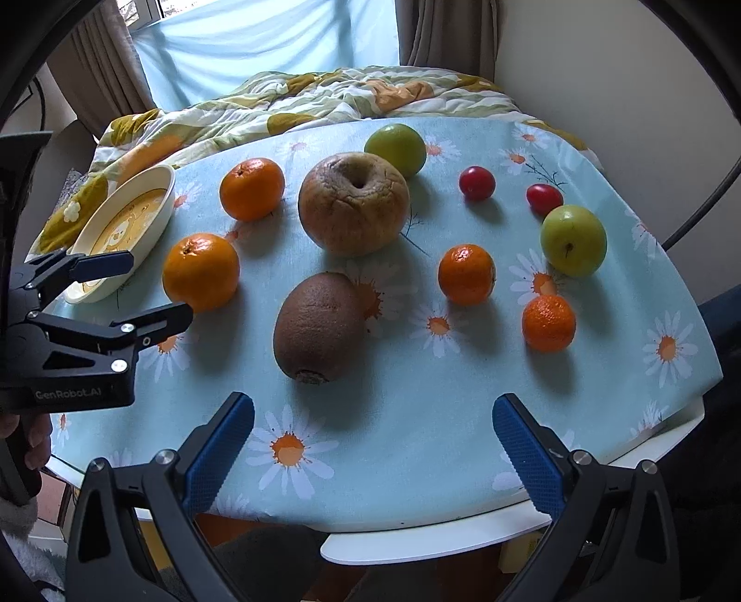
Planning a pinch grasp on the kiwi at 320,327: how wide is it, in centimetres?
4.7 cm

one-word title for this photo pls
Fruit

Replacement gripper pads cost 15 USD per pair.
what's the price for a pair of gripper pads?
15 USD

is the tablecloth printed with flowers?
Yes, white daisies

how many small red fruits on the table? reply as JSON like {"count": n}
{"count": 2}

